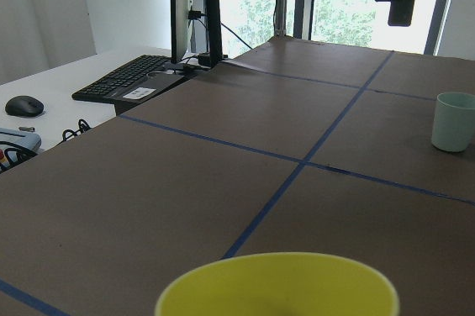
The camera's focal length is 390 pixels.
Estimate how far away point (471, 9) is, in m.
1.884
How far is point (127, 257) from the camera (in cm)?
44.9
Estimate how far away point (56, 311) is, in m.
0.385
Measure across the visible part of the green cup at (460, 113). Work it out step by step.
Actual span ≈ 10.6 cm
Edges: (453, 151), (464, 93)
Span in the image = √((464 − 453)² + (151 − 93)²) = 59 px
